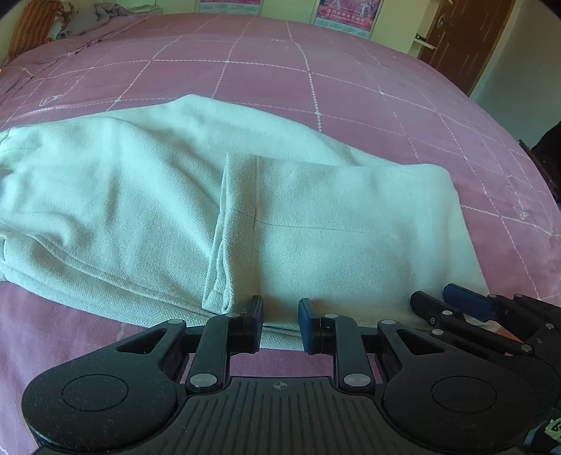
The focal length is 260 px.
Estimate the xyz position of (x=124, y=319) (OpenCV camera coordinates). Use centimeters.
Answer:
(-9.8, 4.8, 14.2)

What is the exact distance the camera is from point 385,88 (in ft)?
1.476

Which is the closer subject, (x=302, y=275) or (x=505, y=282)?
(x=302, y=275)

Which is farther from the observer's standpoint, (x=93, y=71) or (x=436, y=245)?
(x=93, y=71)

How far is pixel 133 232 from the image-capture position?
6.93 inches

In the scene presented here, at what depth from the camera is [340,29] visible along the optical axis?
128.9 cm

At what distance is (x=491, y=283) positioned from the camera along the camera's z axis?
0.215 meters

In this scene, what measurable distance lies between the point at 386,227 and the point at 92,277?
0.231 m

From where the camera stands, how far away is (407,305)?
174mm

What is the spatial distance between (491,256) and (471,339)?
20.5 centimetres

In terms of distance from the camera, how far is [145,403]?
0.048 meters

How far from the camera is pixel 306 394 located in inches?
2.26

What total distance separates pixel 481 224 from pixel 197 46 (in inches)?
24.15

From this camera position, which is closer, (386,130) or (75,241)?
(75,241)

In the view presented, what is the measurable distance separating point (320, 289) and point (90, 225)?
0.180 m

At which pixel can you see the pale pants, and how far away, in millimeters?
[315, 228], 197 millimeters

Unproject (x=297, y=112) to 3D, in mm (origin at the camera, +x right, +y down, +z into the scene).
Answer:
(23, -177, 327)

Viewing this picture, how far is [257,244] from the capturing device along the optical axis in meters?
0.180
